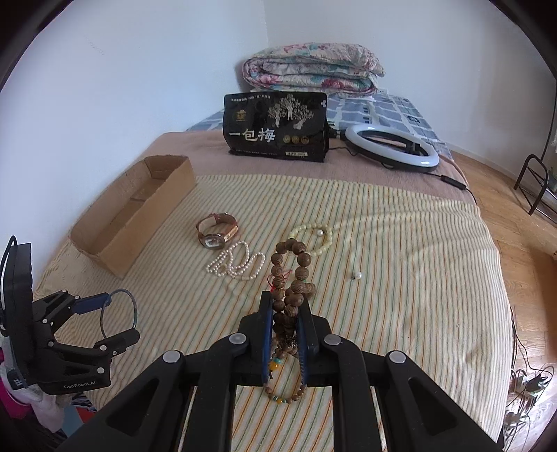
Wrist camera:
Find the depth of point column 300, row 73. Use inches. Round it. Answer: Maybe 34 in.
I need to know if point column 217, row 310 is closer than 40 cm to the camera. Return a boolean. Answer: True
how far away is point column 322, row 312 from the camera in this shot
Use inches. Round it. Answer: About 9 in.
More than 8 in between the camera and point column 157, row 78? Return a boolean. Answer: True
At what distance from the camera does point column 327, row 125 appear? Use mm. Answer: Looks like 386 mm.
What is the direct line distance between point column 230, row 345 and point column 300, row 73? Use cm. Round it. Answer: Looks like 123 cm.
